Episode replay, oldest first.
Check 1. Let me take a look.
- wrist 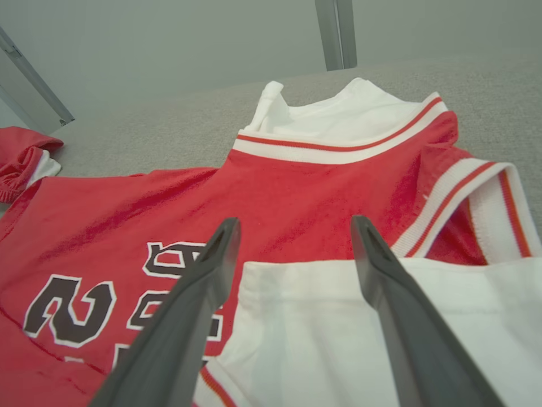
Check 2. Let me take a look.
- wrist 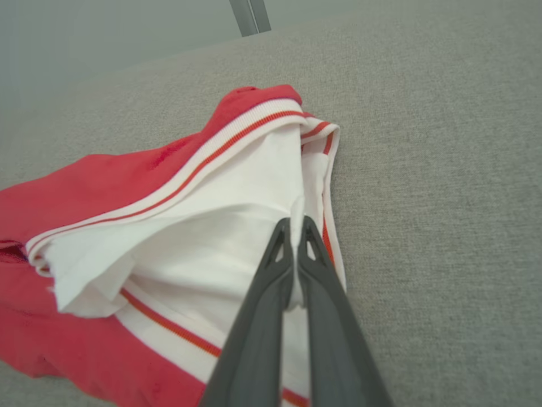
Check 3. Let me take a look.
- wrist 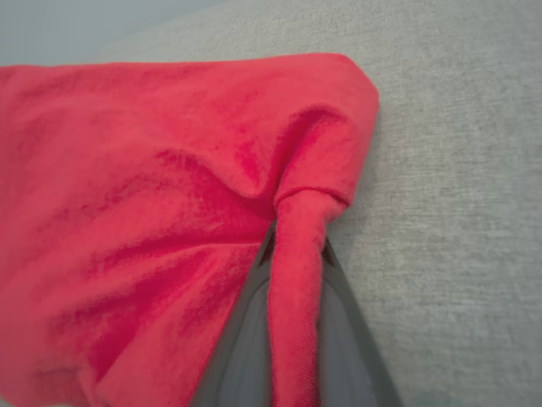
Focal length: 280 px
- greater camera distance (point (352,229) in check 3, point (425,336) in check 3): point (352,229) in check 3
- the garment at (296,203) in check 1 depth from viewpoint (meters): 0.170
